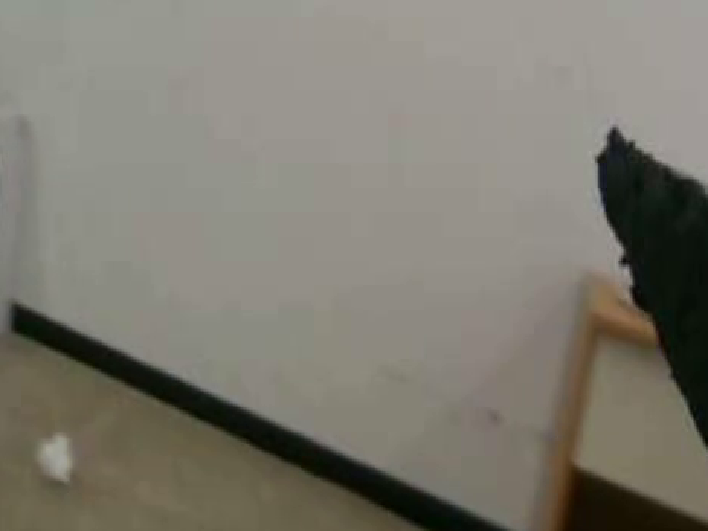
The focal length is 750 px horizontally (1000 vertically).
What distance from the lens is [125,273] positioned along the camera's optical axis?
5.369ft

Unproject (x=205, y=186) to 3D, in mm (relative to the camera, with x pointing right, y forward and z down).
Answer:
(-321, 1574, -128)

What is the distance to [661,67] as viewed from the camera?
1343mm

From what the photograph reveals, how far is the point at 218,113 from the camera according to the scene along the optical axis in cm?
154.9

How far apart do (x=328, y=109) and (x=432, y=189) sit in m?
0.236

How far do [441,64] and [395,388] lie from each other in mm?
476

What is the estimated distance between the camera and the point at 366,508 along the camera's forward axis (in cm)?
150.8

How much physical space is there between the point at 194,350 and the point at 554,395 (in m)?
0.722

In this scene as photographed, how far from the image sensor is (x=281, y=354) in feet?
5.116

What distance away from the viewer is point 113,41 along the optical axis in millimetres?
1597

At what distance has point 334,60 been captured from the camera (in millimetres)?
1480

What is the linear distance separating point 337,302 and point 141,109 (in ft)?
1.774

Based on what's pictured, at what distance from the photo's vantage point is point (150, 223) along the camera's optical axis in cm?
161.1

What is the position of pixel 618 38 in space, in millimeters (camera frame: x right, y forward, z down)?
(451, 1353, -298)

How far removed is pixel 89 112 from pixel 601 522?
119.6 cm

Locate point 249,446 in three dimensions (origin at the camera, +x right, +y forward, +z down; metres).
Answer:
(-0.223, 1.576, 0.280)

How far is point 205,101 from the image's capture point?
1.557m

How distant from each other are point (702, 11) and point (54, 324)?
139.7 centimetres
